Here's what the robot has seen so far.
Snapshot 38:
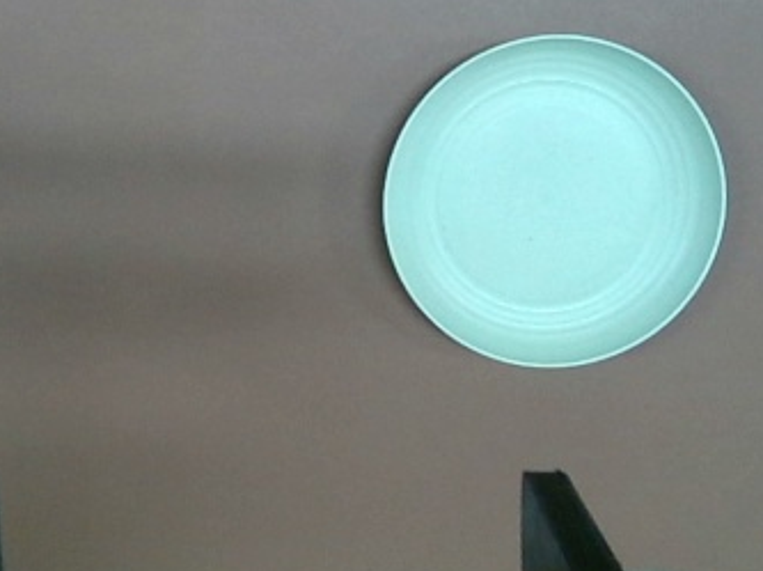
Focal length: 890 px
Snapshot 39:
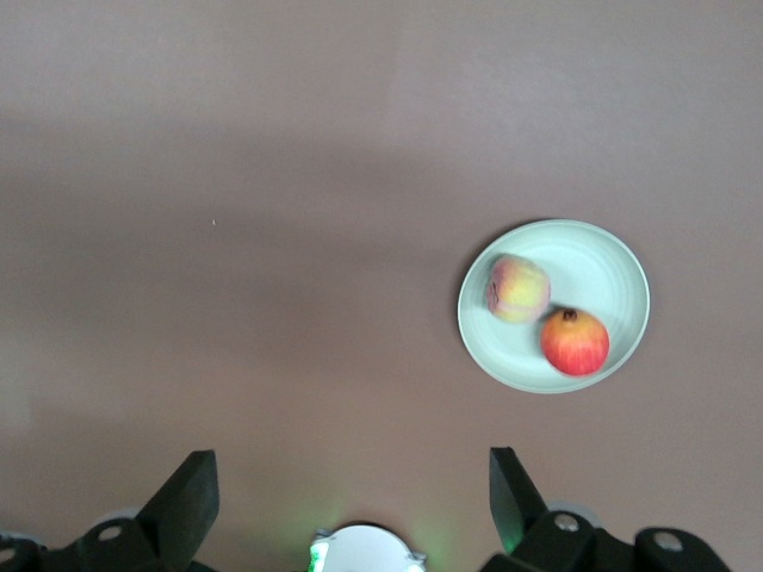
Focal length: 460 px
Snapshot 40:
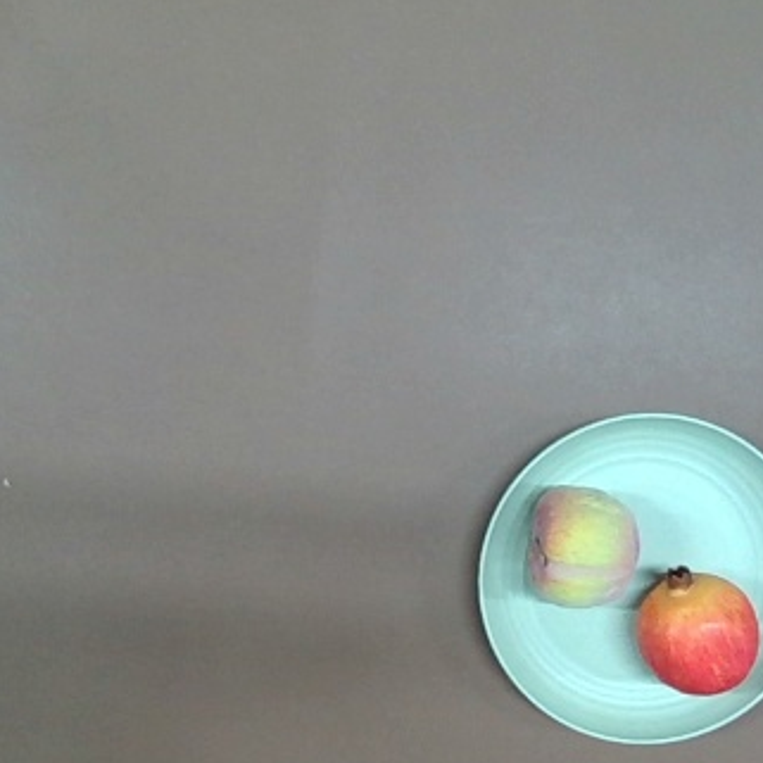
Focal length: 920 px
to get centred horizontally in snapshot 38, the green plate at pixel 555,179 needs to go left.
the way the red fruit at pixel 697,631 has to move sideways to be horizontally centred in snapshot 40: left.
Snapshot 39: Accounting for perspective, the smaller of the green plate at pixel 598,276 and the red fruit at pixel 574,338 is the red fruit.
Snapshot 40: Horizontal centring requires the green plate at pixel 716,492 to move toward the left.
